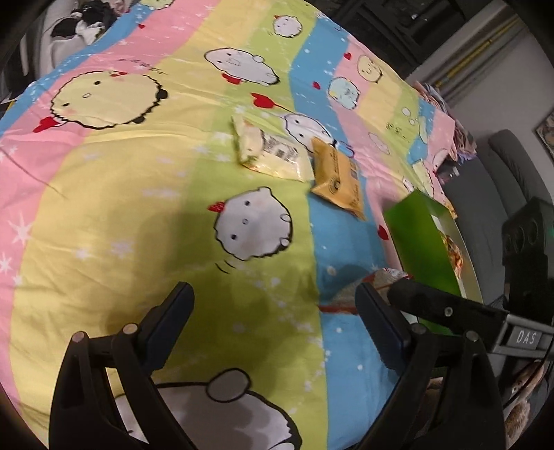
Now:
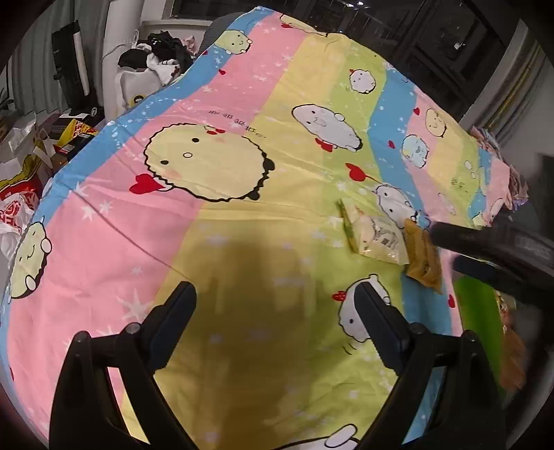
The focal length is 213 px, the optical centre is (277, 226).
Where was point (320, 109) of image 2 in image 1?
[237, 52]
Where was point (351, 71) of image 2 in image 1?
[276, 17]
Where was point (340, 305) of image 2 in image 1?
[217, 216]
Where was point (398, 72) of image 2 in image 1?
[331, 21]
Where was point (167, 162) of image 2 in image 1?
[68, 104]
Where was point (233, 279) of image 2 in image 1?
[100, 192]
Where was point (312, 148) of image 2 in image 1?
[215, 81]
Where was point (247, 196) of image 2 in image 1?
[132, 121]
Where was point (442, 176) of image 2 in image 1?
[375, 119]
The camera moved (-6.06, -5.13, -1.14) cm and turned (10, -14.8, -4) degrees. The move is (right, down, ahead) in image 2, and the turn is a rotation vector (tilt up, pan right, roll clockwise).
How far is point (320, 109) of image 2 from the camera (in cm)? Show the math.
Same point in image 1: (237, 52)
Lens distortion: too large to triangulate
Estimated depth ≈ 41.9 cm
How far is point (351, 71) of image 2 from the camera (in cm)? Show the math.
Same point in image 1: (276, 17)
Lens distortion: too large to triangulate
Estimated depth ≈ 40.1 cm
